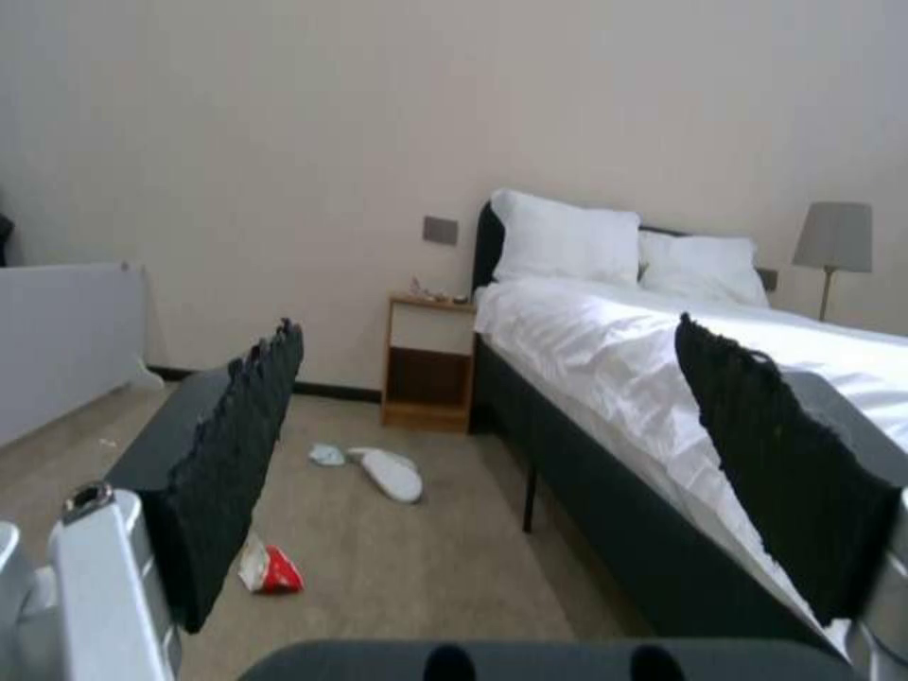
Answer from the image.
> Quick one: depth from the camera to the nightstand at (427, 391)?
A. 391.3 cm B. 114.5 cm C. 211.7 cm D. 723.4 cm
C
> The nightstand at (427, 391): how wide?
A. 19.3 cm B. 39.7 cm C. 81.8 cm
B
